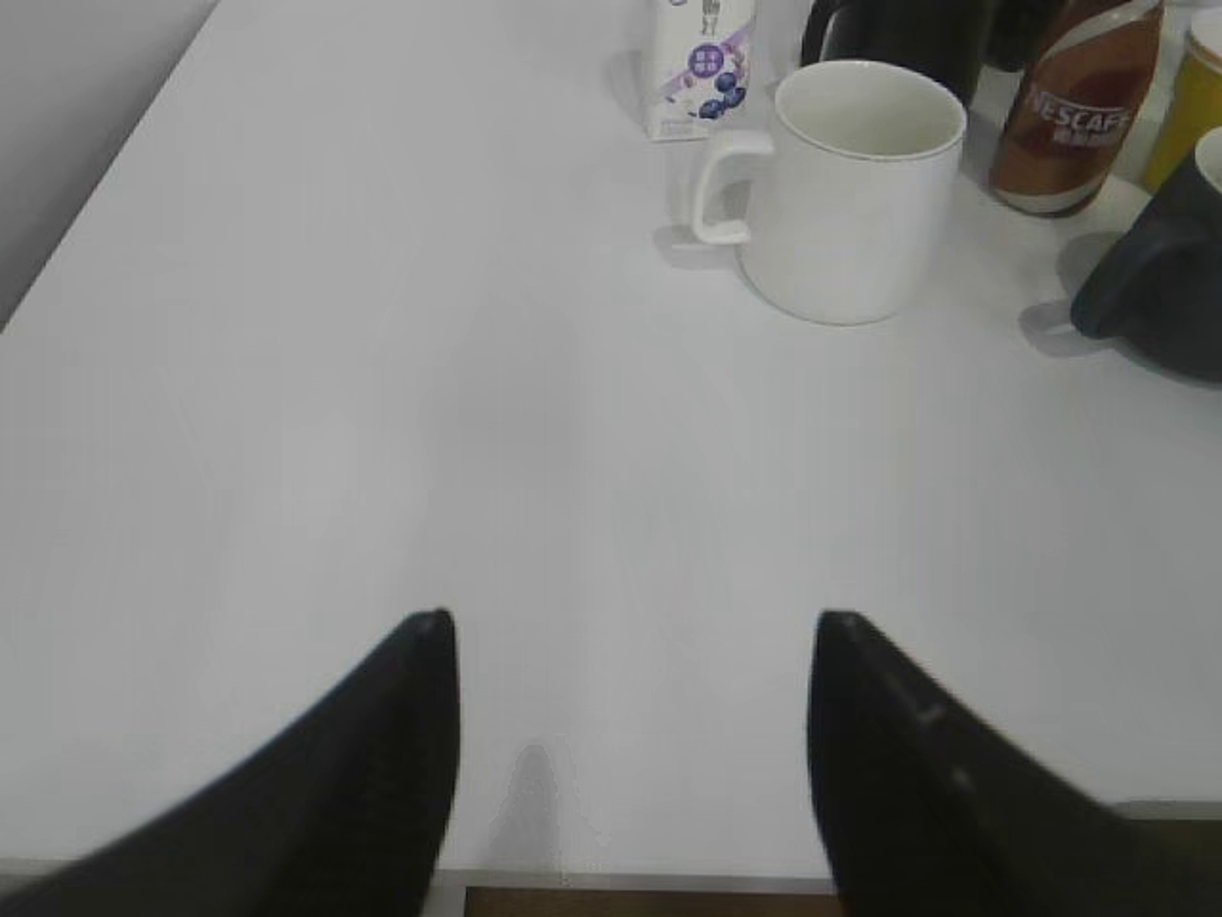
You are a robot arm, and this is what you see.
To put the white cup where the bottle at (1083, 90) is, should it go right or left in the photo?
Right.
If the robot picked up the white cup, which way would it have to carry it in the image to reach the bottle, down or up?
Up.
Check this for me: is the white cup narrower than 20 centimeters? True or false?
True.
